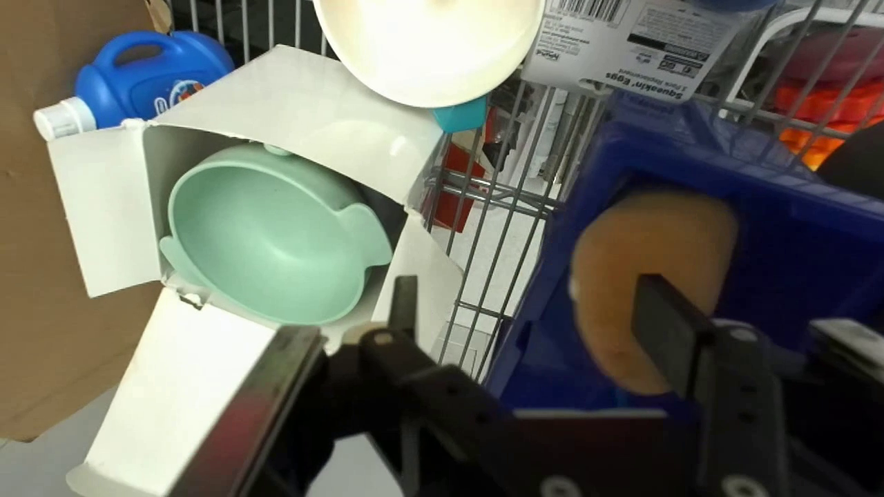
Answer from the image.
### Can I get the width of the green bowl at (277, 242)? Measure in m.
roughly 0.115 meters

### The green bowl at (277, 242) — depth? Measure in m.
roughly 0.327 meters

